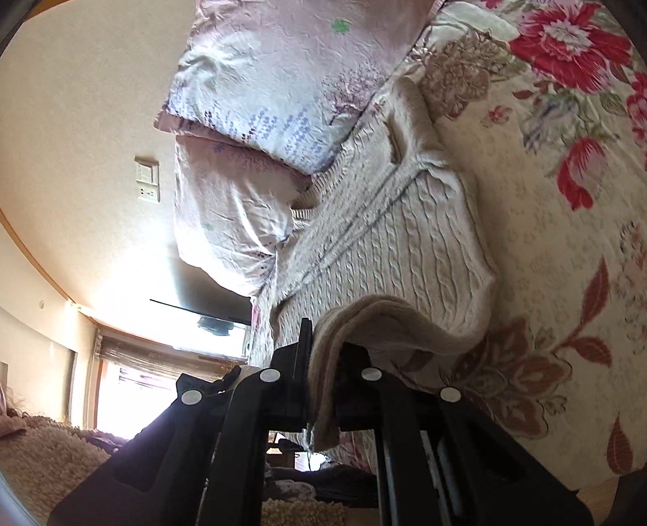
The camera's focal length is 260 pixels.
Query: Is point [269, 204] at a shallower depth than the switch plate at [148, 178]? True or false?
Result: true
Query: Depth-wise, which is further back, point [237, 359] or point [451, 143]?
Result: point [237, 359]
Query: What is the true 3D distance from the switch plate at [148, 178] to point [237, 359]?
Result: approximately 2486 mm
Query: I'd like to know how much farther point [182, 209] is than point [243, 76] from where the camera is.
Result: approximately 260 mm
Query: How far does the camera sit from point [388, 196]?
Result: approximately 238 mm
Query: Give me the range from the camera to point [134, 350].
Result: approximately 2766 mm
